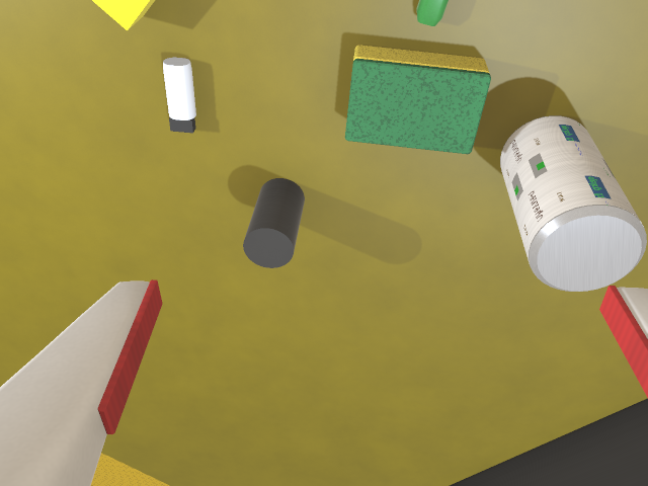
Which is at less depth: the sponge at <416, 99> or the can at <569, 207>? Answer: can
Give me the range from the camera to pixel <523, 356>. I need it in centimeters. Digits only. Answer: 57.2
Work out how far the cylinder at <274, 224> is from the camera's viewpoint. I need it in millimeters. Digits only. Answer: 418
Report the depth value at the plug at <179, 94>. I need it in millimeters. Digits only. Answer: 412
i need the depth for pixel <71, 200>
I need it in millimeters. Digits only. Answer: 502
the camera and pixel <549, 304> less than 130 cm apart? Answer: yes
